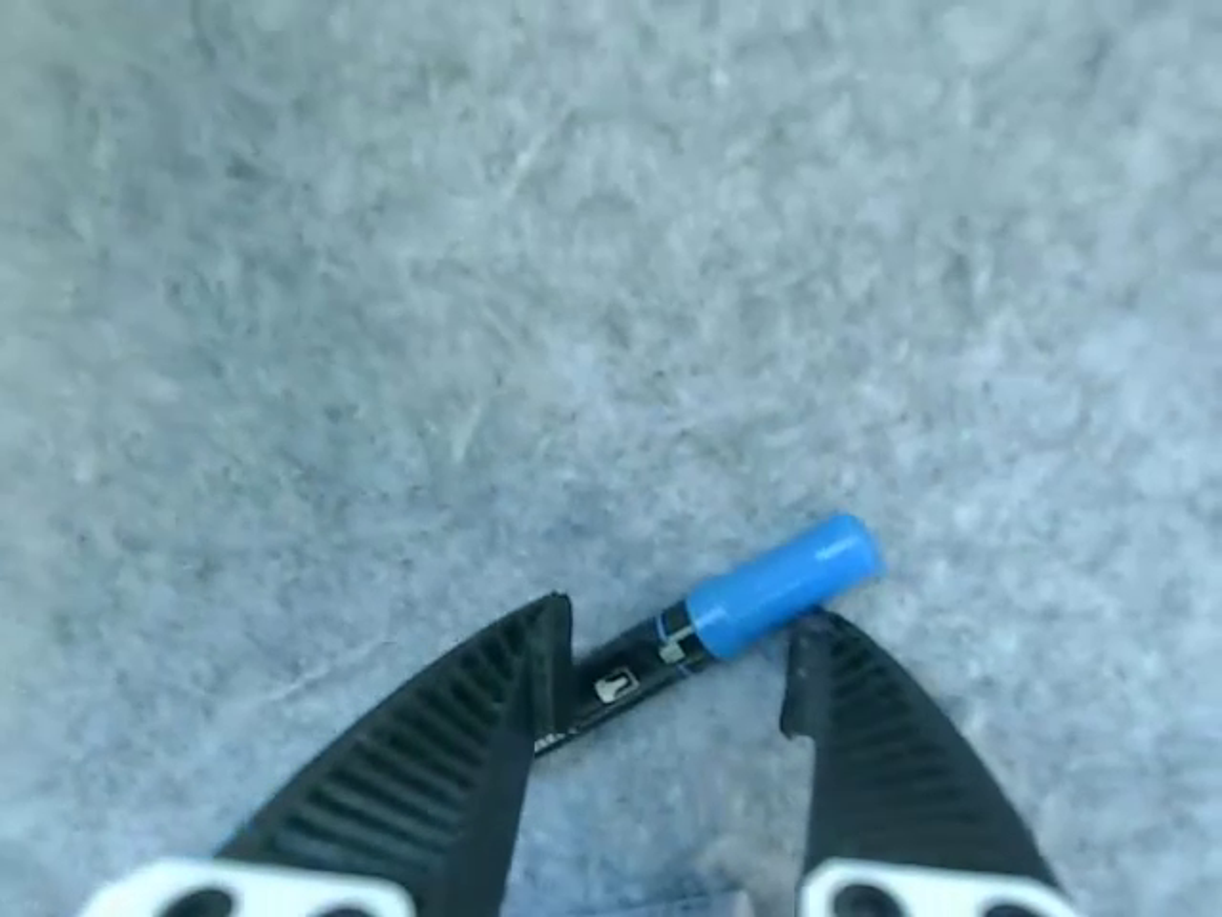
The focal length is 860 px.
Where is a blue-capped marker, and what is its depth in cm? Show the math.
Pixel: (753, 600)
Edges: (576, 692), (871, 539)
Apparent span = √((871 − 576)² + (692 − 539)²) = 332 px
True span ≈ 4.9 cm
Distance from the camera = focal length × true span / apparent span = 860 × 4.9 / 332 = 12.7 cm
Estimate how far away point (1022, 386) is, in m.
0.108
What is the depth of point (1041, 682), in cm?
11.4
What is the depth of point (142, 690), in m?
0.151
